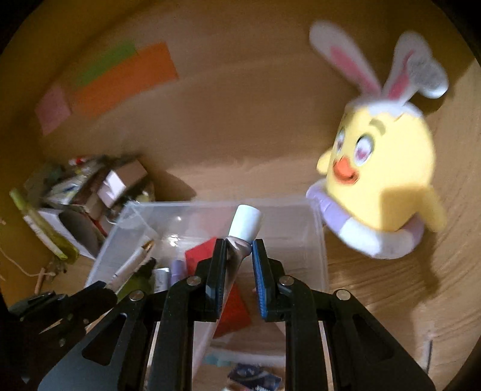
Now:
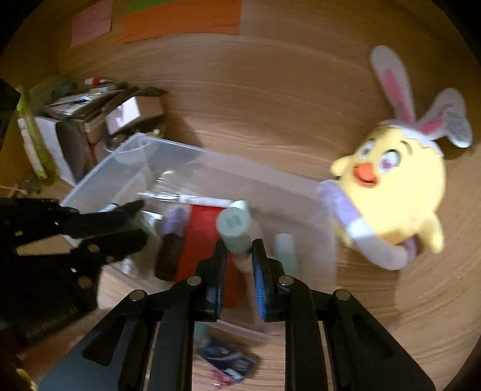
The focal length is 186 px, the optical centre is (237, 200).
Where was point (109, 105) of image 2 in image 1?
[96, 184]
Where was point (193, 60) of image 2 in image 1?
[151, 117]
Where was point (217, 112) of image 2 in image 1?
[192, 156]
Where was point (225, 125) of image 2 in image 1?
[204, 164]
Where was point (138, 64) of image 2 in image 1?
[107, 135]
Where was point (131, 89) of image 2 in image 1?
[110, 161]
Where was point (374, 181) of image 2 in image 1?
[355, 176]
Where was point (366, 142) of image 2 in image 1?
[339, 132]
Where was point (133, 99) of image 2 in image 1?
[113, 173]
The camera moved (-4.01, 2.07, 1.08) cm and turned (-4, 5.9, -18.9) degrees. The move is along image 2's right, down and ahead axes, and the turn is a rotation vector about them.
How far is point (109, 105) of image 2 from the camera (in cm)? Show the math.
Same point in image 1: (96, 184)
Lens distortion: too large to triangulate
Depth by eye: about 19.4 cm
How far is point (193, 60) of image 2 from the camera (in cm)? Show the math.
Same point in image 1: (151, 117)
Lens distortion: too large to triangulate
Depth by eye: about 20.9 cm
